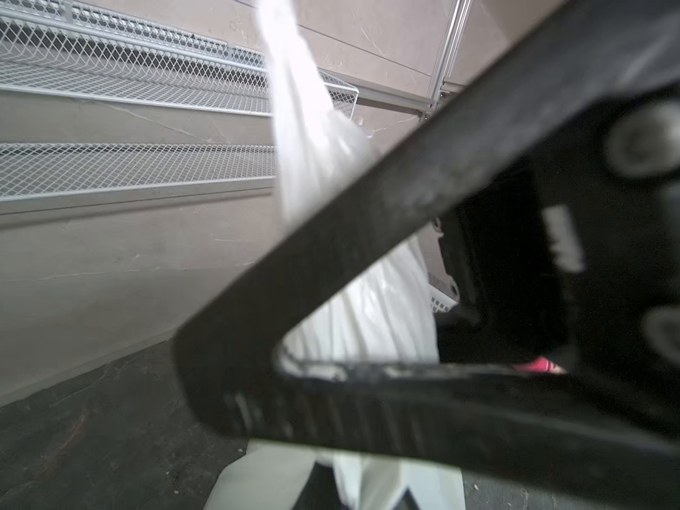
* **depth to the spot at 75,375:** 433 mm.
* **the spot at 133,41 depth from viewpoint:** 311 mm.
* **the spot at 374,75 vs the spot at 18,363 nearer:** The spot at 18,363.
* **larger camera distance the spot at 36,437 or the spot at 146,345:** The spot at 146,345.
